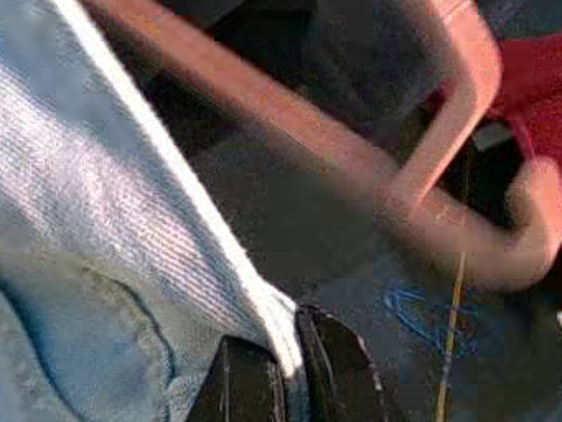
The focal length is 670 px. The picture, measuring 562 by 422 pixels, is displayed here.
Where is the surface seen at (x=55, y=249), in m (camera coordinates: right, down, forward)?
(-0.036, 0.006, 0.103)

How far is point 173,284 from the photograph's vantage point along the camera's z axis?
0.302 feet

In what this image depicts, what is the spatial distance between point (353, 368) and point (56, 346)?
6.8 cm

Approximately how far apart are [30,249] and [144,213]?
0.029m

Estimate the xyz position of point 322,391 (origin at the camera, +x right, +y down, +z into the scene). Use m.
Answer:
(0.005, 0.023, 0.084)

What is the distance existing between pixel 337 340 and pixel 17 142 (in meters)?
0.058

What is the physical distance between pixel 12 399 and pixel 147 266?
0.217 ft

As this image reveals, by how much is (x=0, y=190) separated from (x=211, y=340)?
42mm

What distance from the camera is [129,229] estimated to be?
9.3 cm

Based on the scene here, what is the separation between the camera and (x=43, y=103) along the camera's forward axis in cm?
9.9

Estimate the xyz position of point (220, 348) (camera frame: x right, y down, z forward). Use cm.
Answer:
(-0.8, 1.8, 8.7)

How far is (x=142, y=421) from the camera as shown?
121mm

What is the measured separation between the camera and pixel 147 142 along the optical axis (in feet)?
0.296

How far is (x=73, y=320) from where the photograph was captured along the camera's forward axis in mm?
123

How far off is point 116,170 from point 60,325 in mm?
47

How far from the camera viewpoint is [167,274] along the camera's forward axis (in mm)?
92

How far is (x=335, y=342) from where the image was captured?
0.300ft

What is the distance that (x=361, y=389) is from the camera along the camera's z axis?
0.085m
